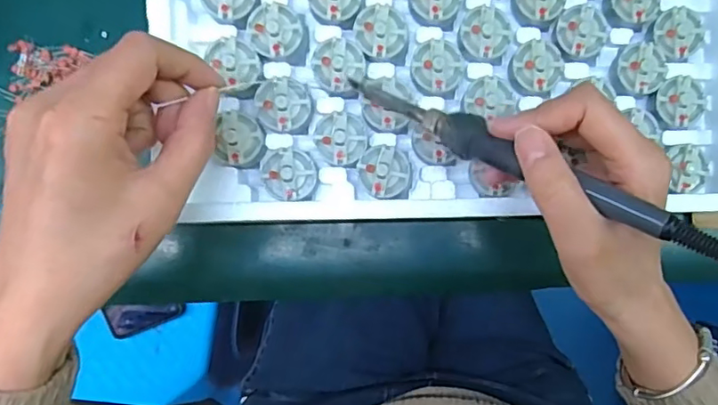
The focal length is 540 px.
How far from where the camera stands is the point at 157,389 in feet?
2.08

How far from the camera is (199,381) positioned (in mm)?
637

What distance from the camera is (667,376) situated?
0.861ft

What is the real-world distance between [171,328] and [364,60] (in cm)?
43.6

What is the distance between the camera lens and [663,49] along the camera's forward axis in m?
0.31

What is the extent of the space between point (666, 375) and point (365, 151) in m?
0.21

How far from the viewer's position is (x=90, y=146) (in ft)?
0.79

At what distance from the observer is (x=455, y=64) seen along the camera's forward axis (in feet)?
1.07

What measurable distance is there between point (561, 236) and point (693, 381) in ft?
0.39

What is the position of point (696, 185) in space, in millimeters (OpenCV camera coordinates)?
(214, -11, 314)

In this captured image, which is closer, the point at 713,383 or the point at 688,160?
the point at 713,383

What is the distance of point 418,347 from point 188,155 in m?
0.31

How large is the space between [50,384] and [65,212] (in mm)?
85

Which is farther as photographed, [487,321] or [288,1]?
[487,321]

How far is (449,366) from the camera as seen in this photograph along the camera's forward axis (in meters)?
0.52

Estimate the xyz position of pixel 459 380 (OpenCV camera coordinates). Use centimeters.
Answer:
(9.4, 16.3, 48.2)

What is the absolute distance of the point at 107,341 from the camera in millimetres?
644

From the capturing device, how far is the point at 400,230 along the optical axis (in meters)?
0.36

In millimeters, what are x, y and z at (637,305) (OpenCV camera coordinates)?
(145, 53, 259)

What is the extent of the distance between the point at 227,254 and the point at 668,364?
0.28 m

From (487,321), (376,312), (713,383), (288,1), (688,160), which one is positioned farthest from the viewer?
(487,321)

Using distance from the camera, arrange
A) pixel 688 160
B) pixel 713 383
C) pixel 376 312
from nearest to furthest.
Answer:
pixel 713 383
pixel 688 160
pixel 376 312

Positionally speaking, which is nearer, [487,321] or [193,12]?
[193,12]
